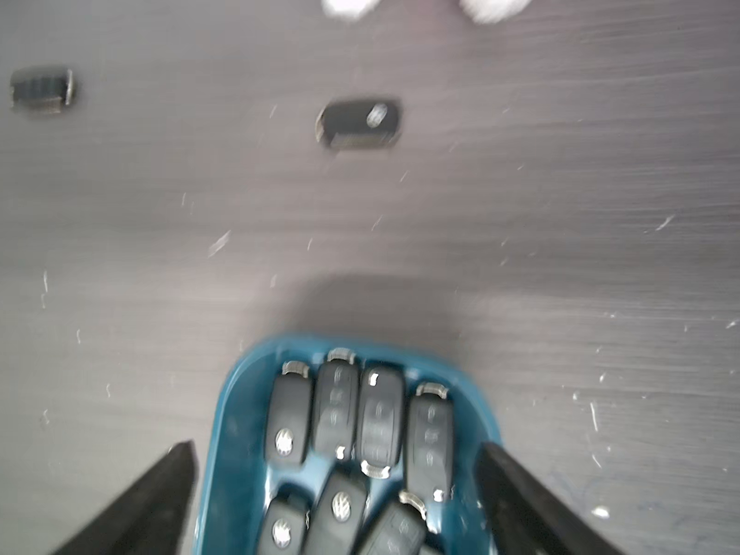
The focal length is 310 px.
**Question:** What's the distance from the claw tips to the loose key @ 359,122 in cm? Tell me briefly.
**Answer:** Looks like 23.3cm.

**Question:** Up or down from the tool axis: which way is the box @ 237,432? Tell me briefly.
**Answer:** Shift down.

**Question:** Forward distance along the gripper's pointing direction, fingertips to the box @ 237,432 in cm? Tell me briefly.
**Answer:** 7.3cm more.

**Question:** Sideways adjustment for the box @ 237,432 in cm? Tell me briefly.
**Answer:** About 7.0cm to the left, I think.

